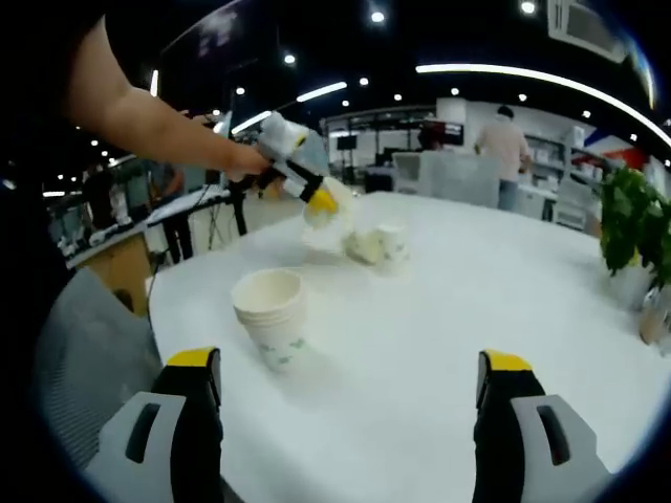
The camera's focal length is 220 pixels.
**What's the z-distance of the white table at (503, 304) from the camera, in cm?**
About 29.3 cm.

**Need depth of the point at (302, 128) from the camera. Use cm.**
Somewhere near 32.9 cm.

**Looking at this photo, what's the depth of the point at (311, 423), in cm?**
It's 16.2 cm away.

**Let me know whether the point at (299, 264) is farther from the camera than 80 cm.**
nope

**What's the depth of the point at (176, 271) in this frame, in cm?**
Maybe 45.7 cm.

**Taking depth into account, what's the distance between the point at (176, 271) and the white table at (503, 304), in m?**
Best guess: 0.723 m.

